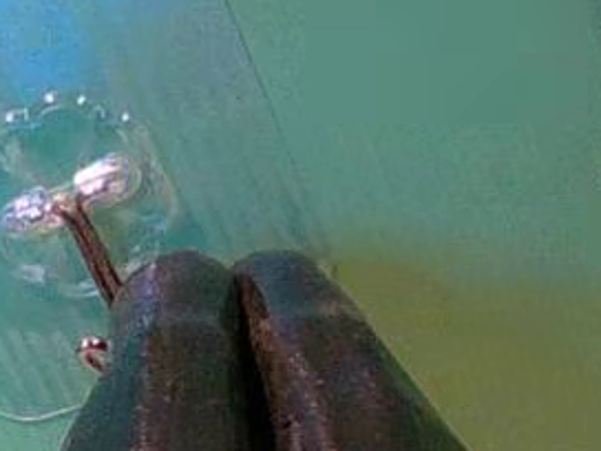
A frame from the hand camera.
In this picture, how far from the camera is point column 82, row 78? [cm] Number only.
10.9
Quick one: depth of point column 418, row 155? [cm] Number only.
10.8
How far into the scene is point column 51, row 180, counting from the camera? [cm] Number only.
11.2
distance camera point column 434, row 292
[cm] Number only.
11.3
